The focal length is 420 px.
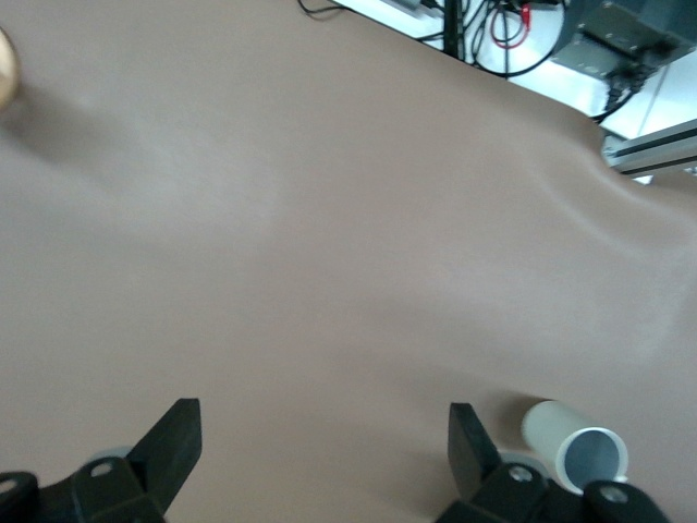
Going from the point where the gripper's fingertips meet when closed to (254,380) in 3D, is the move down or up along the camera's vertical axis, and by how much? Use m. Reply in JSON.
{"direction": "down", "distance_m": 0.088}

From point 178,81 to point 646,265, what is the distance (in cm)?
67.5

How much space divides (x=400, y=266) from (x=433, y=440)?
0.245 m

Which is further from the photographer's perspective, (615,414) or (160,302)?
(615,414)

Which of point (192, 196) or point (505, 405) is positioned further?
point (505, 405)

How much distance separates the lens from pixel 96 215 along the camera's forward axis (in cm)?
52.8

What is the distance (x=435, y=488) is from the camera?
581mm

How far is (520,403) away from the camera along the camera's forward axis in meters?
0.585

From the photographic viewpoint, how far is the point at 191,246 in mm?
539

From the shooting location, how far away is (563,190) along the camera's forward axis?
572 millimetres

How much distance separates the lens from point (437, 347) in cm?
57.1

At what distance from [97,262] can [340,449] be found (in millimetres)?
399

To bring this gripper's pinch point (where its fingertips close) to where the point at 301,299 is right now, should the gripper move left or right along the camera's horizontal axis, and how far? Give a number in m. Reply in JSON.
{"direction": "left", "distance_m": 0.056}

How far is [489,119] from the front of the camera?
558 millimetres

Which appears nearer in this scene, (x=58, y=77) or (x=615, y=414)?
(x=58, y=77)

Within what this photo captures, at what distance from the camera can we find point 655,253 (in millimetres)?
587

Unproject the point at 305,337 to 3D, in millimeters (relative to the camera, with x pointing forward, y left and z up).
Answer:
(557, 61, -93)

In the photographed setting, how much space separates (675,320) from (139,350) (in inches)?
29.02

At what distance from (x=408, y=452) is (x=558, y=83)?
0.537 m

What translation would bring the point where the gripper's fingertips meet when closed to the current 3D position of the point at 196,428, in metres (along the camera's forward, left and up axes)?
(-0.015, 0.045, 0.005)

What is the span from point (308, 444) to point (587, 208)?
0.496 metres

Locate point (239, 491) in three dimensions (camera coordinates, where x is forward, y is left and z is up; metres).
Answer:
(0.561, 0.151, -0.302)

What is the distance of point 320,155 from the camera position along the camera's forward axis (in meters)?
0.545

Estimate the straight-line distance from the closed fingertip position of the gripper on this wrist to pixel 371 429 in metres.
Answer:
0.438

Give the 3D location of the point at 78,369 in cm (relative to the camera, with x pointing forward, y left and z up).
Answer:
(53.7, 35.0, -13.3)
